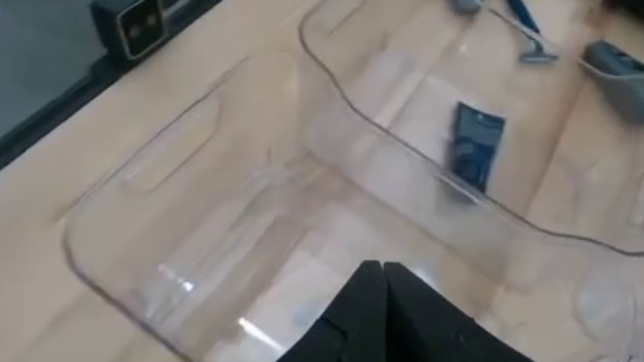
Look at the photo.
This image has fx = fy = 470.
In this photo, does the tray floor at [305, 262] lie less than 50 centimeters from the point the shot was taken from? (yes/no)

yes

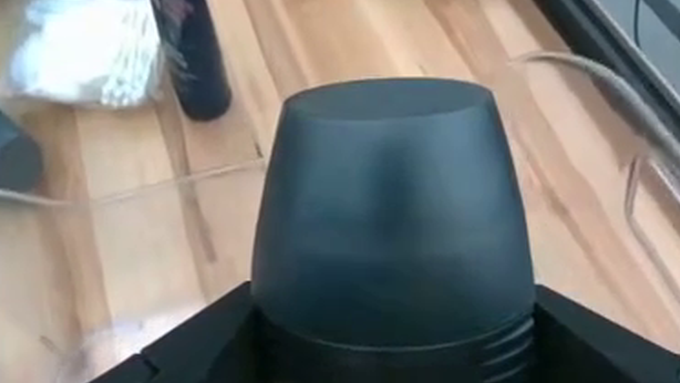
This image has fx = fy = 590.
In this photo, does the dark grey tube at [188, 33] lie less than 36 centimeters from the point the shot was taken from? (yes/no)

yes

